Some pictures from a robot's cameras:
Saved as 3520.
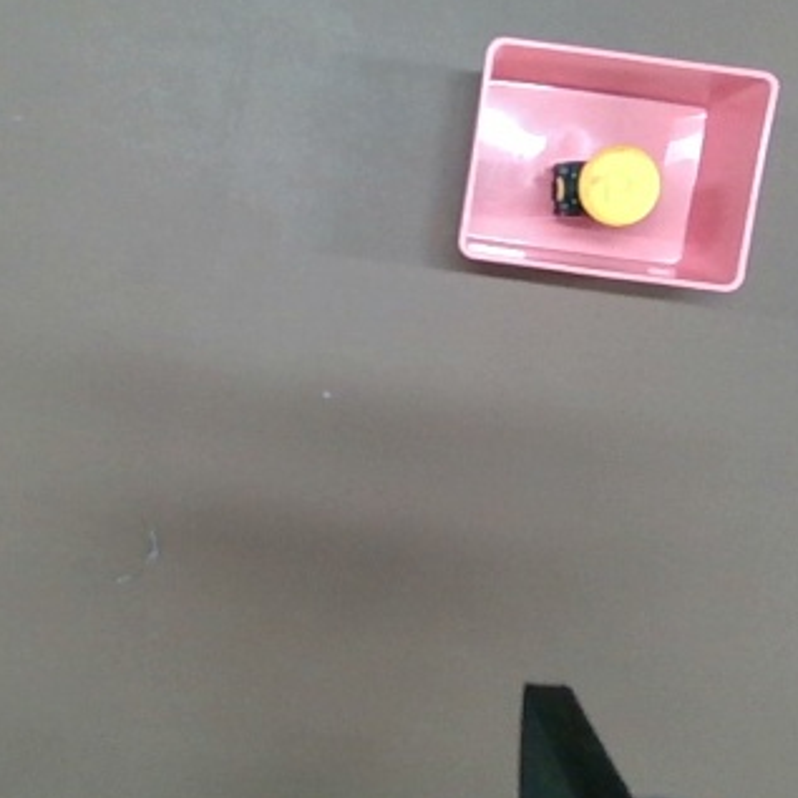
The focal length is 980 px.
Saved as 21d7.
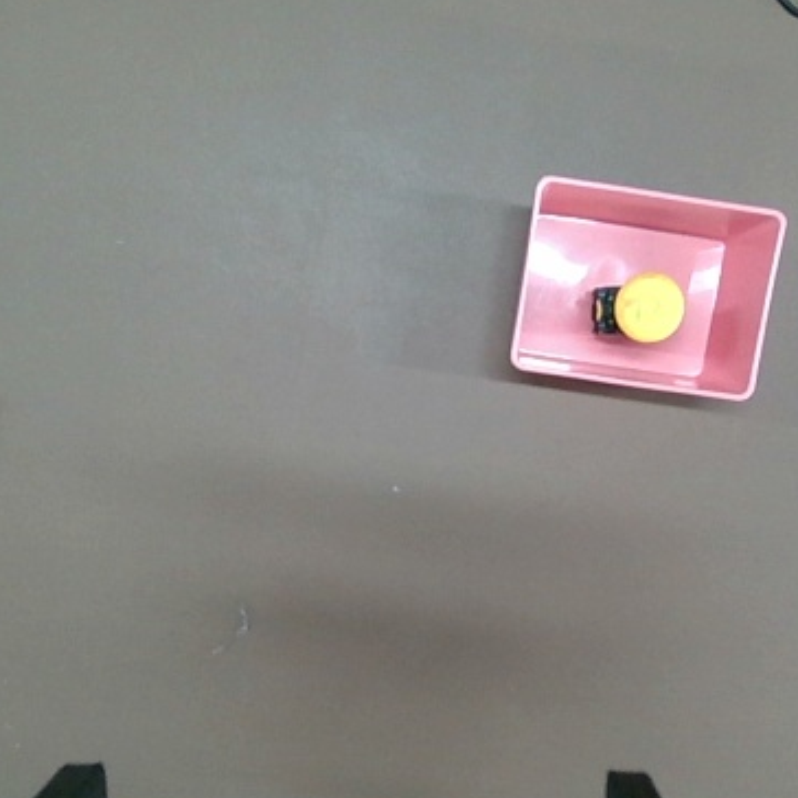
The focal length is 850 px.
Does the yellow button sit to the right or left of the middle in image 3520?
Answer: right
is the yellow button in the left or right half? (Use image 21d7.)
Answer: right
